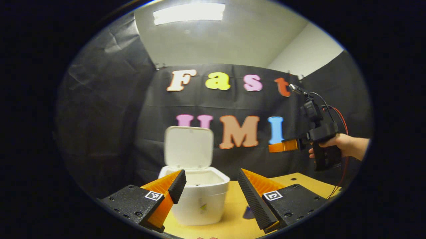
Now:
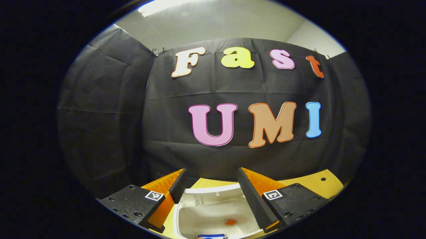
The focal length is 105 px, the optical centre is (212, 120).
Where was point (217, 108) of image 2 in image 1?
[198, 117]
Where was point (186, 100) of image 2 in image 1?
[175, 109]
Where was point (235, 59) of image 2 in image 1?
[216, 82]
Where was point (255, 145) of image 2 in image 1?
[224, 147]
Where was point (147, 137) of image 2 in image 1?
[139, 136]
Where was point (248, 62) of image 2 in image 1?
[225, 86]
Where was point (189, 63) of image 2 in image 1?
[182, 81]
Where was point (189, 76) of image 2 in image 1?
[181, 92]
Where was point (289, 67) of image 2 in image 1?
[256, 89]
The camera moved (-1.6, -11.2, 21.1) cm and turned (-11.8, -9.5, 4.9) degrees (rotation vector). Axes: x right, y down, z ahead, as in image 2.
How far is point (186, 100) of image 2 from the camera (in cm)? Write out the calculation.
In image 1: (175, 109)
Lens distortion: too large to triangulate
Depth by eye ≈ 65.3 cm
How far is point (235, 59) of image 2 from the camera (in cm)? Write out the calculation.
In image 1: (216, 82)
Lens distortion: too large to triangulate
Depth by eye ≈ 61.2 cm
